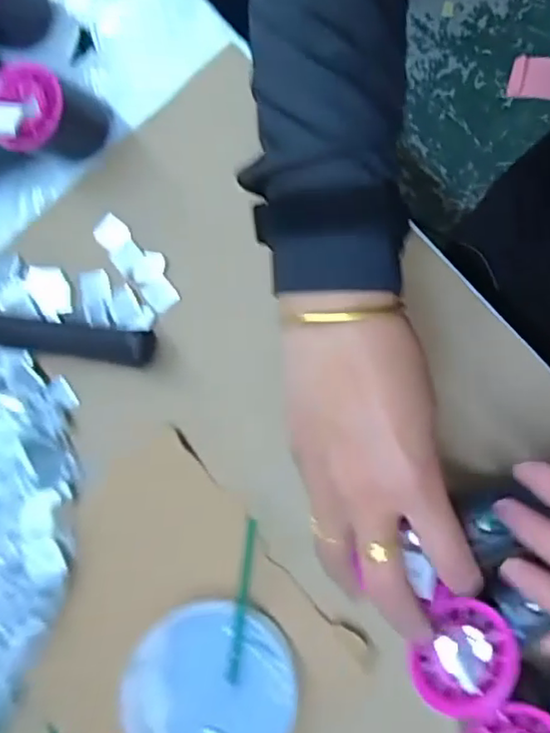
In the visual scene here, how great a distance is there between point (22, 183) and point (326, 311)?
304mm

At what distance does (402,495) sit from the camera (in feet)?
0.935

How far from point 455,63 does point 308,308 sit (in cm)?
103.4

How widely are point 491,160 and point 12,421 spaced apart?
36.70 inches

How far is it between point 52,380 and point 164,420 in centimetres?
8.6

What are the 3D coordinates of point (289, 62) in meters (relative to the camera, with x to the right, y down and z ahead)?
(0.008, -0.142, 0.262)

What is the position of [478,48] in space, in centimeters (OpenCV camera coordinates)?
(40.2, -63.8, 104.7)

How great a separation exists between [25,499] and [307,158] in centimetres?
29.9

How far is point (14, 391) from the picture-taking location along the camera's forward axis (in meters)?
0.477

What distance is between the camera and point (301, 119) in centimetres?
26.5

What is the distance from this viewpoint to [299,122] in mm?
265

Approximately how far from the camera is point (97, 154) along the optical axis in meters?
0.455

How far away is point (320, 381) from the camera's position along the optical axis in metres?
0.291

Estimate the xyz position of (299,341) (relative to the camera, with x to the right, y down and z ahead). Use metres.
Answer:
(0.015, -0.016, 0.290)

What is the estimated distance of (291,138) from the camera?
0.270m

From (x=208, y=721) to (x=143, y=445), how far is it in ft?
0.558

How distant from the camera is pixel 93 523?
45.9cm

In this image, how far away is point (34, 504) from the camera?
0.453 m
